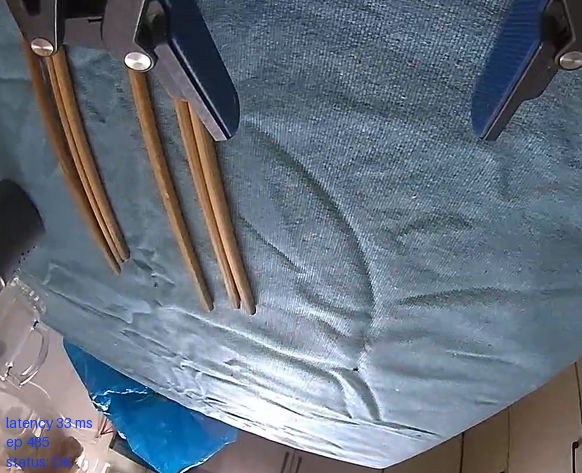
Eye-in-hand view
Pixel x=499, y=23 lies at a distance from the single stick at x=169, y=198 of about 0.175 m.
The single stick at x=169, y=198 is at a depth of 0.193 m.
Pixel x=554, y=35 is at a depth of 0.054 m.
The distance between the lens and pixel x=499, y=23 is 0.087 m.
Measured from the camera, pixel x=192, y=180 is 0.185 m away.
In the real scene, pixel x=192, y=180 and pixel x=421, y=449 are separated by 0.394 m, point to point.
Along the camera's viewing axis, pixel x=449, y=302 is 0.180 m out.
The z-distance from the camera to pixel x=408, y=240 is 0.162 m.
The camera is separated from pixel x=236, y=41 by 0.125 m.
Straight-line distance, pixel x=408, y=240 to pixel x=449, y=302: 0.049 m.
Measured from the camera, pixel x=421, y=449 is 0.365 m away.
